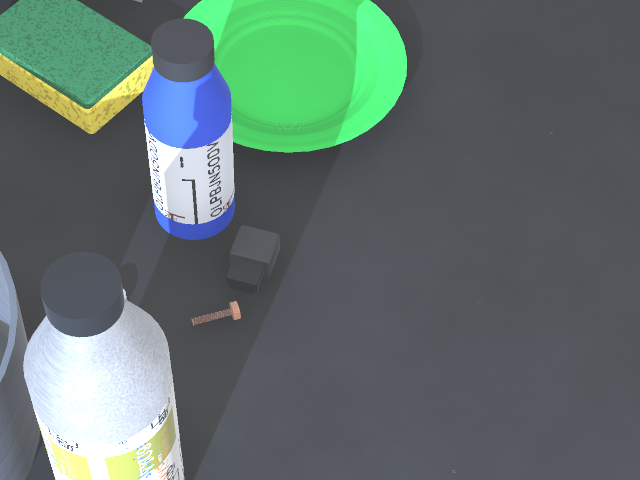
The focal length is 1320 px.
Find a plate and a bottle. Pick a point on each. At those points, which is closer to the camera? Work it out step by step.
Plate: at (304, 69), depth ~ 79.7 cm
Bottle: at (189, 132), depth ~ 65.1 cm
Depths: 65.1 < 79.7
Answer: bottle
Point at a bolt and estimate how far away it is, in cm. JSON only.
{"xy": [220, 314], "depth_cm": 69.3}
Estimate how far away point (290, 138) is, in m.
0.754
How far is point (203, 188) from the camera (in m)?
0.691
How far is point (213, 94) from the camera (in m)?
0.647
